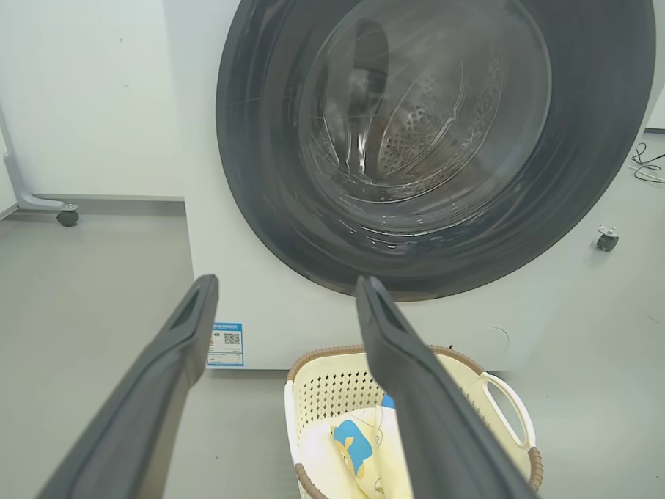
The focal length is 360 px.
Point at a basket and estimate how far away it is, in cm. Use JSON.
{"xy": [322, 399], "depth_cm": 55.3}
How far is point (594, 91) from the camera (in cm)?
38.2
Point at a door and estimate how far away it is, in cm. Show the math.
Position in the image: (256, 168)
Edges: (218, 139), (634, 139)
Span in the image = 634 − 218 = 416 px
Physical span ≈ 47.0 cm
Depth = focal length × physical span ÷ span in the image = 360 × 47.0 ÷ 416 = 40.7 cm
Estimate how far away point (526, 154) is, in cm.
44.4
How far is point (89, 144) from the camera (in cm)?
109.2
